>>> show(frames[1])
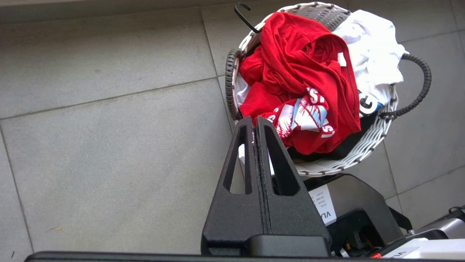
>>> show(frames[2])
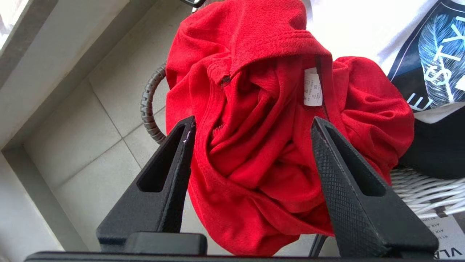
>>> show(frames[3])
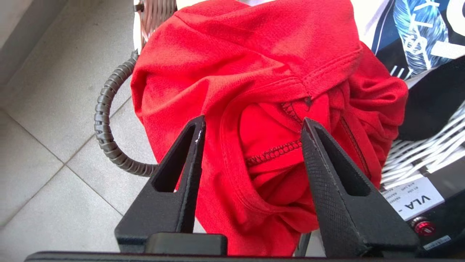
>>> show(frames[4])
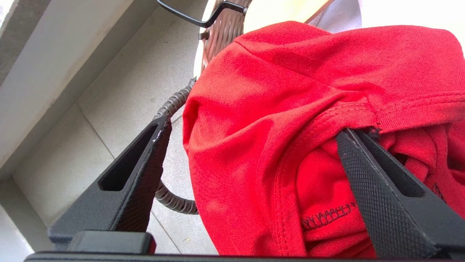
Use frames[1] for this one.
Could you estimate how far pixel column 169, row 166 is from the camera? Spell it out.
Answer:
Seven hundred twenty-six millimetres
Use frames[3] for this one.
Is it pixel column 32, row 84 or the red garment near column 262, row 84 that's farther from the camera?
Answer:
Pixel column 32, row 84
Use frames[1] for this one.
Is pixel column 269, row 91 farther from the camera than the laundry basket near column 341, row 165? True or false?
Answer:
False
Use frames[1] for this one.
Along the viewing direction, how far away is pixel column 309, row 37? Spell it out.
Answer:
Four hundred sixty-two millimetres
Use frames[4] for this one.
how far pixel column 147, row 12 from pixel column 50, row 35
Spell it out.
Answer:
Two hundred eight millimetres
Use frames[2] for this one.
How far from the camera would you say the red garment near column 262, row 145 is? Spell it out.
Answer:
One hundred seventy-one millimetres
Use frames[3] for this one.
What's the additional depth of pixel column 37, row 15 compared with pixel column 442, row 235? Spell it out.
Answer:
One hundred six millimetres
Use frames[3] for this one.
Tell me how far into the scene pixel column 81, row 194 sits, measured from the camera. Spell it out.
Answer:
Seven hundred twenty-six millimetres
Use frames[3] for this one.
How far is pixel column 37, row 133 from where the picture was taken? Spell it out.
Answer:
Six hundred fifty-seven millimetres
